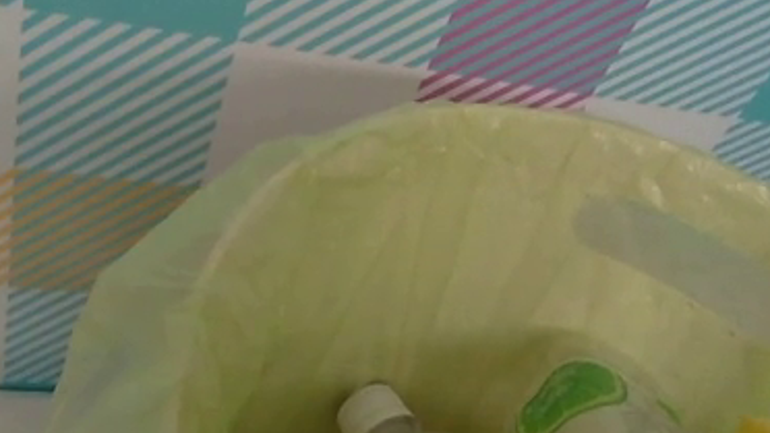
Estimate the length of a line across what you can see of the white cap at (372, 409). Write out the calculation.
Real span ≈ 2.6 cm
Edges: (339, 428), (397, 396)
Span in pixels = √((397 - 339)² + (428 - 396)²) = 66 px
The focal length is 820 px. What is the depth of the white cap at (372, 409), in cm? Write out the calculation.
Distance = focal length × real span / span in pixels = 820 × 2.6 / 66 = 32.3 cm
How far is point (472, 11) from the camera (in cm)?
35.1
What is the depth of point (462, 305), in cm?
32.6
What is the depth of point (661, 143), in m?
0.287
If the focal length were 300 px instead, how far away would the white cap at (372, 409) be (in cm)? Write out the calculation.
Distance = focal length × real span / span in pixels = 300 × 2.6 / 66 = 11.8 cm
